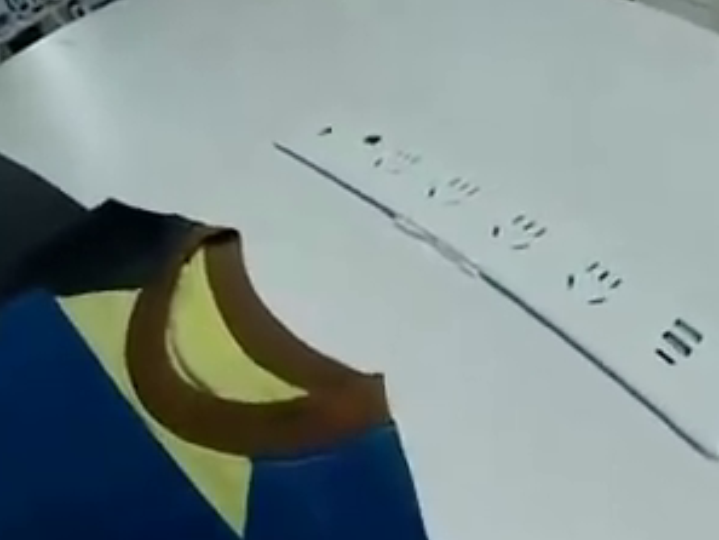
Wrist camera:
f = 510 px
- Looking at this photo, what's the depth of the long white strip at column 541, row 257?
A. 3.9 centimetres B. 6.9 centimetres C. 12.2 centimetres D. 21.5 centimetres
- D
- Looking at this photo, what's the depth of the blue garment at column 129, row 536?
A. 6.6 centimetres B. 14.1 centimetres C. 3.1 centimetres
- B
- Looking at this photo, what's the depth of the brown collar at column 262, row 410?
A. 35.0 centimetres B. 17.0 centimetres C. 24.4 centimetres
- B
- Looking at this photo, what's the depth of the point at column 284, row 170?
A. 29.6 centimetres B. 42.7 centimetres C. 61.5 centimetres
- A
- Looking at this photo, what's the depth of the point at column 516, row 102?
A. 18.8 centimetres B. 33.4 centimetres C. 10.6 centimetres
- B
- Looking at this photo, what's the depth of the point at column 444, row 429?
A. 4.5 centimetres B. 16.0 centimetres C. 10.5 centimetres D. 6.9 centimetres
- B
